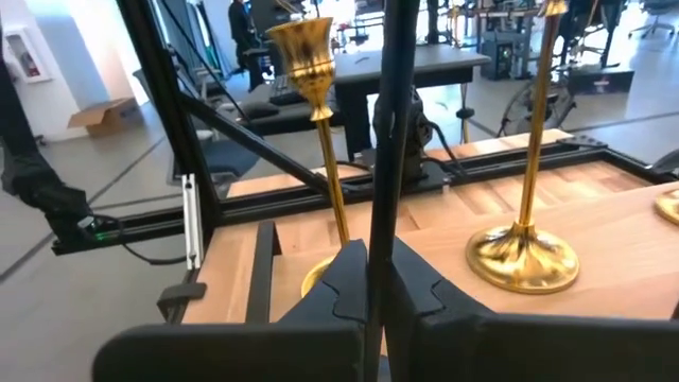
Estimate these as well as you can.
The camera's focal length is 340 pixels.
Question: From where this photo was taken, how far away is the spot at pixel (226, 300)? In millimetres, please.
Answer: 439 mm

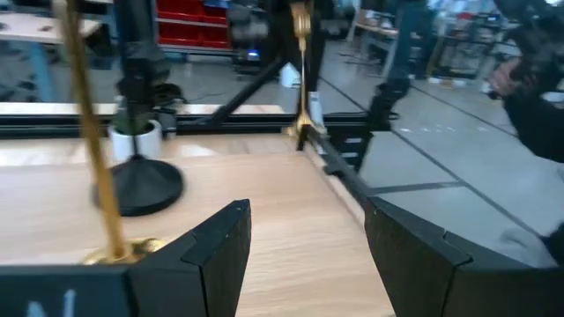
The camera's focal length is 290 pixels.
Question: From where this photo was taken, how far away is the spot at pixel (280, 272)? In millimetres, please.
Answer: 191 mm

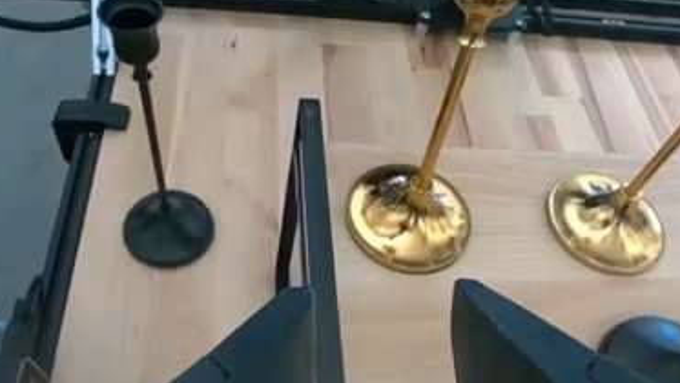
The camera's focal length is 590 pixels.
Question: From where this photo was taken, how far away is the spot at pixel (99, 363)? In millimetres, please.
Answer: 386 mm

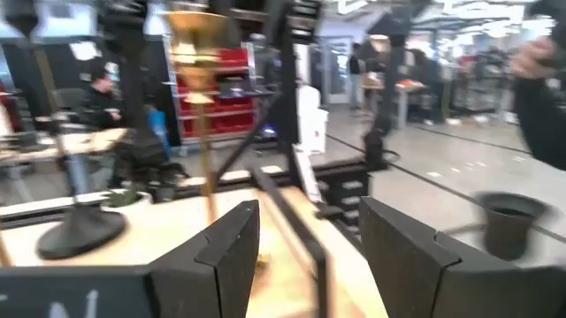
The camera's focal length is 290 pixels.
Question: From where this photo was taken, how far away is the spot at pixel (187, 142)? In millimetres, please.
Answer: 3792 mm

